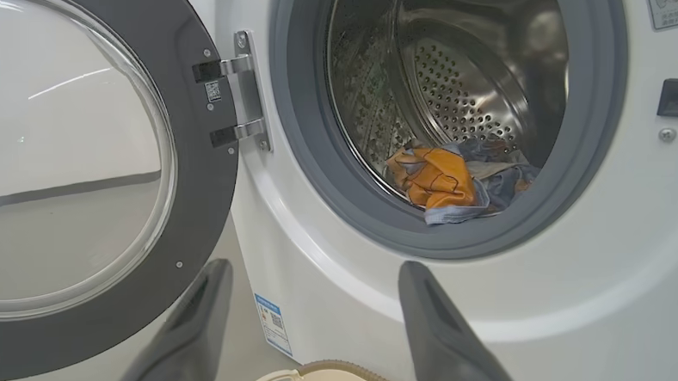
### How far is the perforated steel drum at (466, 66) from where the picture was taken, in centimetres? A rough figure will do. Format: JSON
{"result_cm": 72}

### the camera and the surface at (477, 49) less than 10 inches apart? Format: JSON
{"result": false}

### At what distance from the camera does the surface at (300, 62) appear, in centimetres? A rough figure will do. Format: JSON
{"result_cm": 49}

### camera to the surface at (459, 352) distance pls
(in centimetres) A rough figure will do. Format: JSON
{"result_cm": 7}

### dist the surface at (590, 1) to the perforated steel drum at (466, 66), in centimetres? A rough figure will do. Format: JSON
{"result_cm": 46}

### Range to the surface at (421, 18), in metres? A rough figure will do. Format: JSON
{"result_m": 0.74}

